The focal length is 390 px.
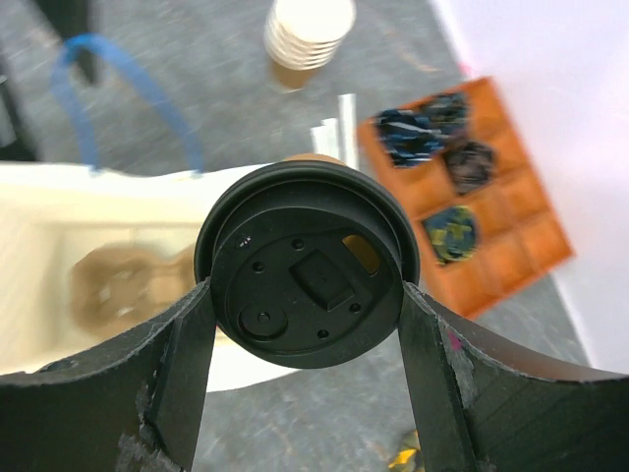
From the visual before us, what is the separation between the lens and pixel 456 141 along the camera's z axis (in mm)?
601

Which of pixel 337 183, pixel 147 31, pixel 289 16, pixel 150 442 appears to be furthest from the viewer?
pixel 147 31

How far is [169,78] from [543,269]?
2.191ft

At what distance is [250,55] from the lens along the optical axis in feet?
1.980

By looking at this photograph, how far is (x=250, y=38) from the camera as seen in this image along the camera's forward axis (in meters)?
0.608

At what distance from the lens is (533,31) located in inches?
23.14

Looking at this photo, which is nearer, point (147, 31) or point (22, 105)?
point (22, 105)

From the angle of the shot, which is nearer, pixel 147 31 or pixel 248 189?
pixel 248 189

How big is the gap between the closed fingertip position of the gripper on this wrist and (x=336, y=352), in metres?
0.028

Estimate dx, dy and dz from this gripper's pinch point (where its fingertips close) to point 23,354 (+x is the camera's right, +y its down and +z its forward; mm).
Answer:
(-300, 102, 247)

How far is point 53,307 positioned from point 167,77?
35.3 cm

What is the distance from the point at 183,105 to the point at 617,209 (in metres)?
0.666

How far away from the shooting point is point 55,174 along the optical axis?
0.265 m

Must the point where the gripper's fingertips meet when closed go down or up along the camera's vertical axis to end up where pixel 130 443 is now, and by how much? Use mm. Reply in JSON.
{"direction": "down", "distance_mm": 19}

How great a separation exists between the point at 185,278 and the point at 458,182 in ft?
1.423

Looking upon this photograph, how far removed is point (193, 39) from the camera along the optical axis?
22.97 inches

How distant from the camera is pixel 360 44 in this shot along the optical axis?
2.166 feet

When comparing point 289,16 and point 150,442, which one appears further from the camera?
point 289,16

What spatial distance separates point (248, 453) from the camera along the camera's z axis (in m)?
0.518

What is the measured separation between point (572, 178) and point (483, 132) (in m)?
0.163

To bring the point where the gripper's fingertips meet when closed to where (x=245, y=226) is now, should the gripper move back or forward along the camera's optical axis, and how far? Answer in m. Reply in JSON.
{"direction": "back", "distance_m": 0.018}

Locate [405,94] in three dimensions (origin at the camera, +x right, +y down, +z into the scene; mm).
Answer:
(162, -248, 669)

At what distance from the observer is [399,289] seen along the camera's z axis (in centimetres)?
14.1

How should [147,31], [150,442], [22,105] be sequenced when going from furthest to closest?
[147,31] → [22,105] → [150,442]

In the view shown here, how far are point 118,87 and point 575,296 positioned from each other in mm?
827

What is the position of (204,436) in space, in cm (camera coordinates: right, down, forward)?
(-14.3, 26.4, 50.7)

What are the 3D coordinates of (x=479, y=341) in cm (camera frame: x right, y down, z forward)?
(3.8, 2.4, 8.7)
